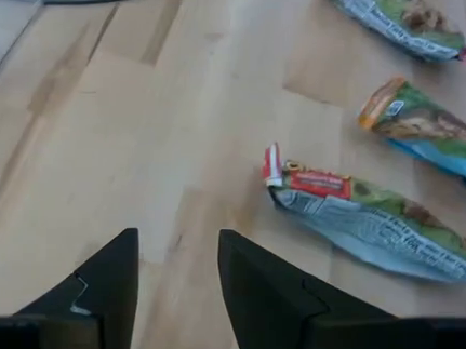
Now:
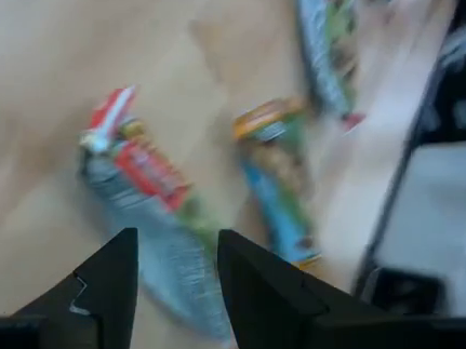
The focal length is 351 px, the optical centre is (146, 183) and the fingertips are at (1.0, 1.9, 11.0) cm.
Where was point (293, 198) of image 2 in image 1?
[456, 142]
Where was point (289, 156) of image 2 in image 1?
[422, 116]
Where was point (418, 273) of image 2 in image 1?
out of view
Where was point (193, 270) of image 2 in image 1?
[399, 233]
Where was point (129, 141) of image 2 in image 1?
[292, 172]
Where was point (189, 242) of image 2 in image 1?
[380, 214]
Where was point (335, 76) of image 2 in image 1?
[422, 38]
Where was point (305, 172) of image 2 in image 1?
[450, 118]
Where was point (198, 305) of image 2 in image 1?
[425, 261]
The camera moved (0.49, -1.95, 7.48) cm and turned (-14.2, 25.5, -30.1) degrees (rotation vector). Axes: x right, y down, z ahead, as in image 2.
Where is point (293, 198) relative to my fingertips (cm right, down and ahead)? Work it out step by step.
Same point in image 1: (456, 142)
Lens distortion: small
Without the rotation = (456, 142) rotated by (14.2, -25.5, 30.1) degrees = (256, 167)
Disparity in x = 256 - 293 = -37 px
Pixels from centre = 256 - 146 = 110 px
Depth = (focal length × move right - pixels from centre × move ahead) / disparity = (351 × 0.49 - 110 × 7.48) / (-37) = (171.99 - 822.8) / (-37) = -650.81 / (-37) = 17.6 cm
Right of the camera = (x - centre x) × depth / focal length = (293 - 146) × 17.6 / 351 = 7.4 cm
Down from the camera = (y - centre y) × depth / focal length = (198 - 183) × 17.6 / 351 = 0.8 cm
From the fingertips = (right, down, depth) - fingertips = (7.4, 0.8, 17.6) - (1.0, 1.9, 11.0) = (6.4, -1.1, 6.6) cm
If I closed now, would that point be between the fingertips? no
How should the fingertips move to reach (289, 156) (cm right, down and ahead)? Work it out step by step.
Same point in image 1: (422, 116)
Lens distortion: small, but there's too little parallax to triangulate reliably
Estimated depth ≈ 17.8 cm
Right of the camera = (x - centre x) × depth / focal length = (289 - 146) × 17.8 / 351 = 7.3 cm
Down from the camera = (y - centre y) × depth / focal length = (156 - 183) × 17.8 / 351 = -1.4 cm
From the fingertips = (right, down, depth) - fingertips = (7.3, -1.4, 17.8) - (1.0, 1.9, 11.0) = (6.3, -3.3, 6.8) cm
If I closed now, would that point be between the fingertips? no
